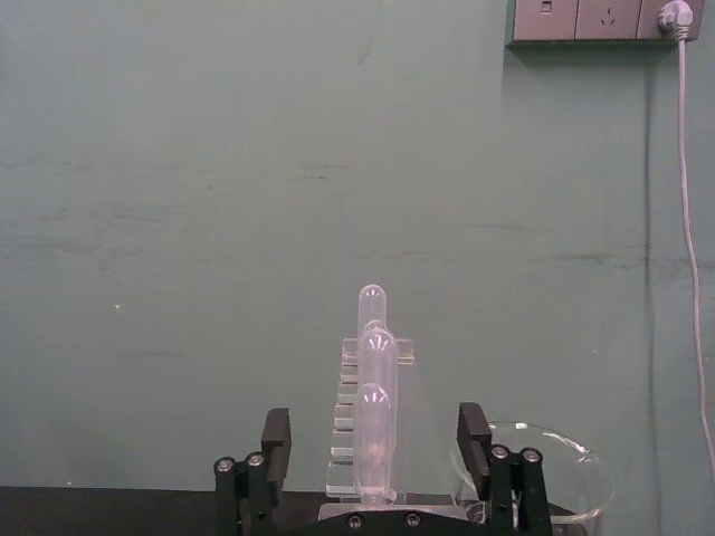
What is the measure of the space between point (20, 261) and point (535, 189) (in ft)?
2.765

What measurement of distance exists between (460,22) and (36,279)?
2.592 feet

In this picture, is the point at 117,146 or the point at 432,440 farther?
the point at 432,440

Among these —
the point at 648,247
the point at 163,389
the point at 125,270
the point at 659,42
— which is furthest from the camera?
the point at 163,389

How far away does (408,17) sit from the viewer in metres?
0.628

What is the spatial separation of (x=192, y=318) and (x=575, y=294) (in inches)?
24.78

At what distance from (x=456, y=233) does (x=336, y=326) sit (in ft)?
0.808

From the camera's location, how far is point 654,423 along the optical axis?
0.751 m

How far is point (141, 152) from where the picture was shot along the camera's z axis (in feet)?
2.231

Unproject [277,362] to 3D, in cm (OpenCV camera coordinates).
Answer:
(-13.4, 16.0, 75.6)

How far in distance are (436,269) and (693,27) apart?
0.473 m

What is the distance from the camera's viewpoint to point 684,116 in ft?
2.083

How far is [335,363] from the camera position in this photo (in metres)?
0.752

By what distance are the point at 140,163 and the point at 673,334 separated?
89.2 cm

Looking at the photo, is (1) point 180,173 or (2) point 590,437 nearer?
(1) point 180,173

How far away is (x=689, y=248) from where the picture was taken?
66.8 cm

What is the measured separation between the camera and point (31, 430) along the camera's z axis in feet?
2.625

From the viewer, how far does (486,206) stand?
675 mm

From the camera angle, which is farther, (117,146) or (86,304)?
(86,304)

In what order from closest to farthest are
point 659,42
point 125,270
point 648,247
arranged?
point 659,42, point 648,247, point 125,270

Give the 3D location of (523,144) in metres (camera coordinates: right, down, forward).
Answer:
(0.252, -0.188, 0.658)

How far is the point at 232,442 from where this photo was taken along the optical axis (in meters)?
0.801

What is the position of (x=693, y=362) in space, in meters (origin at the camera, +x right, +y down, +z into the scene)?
(0.555, 0.153, 0.717)
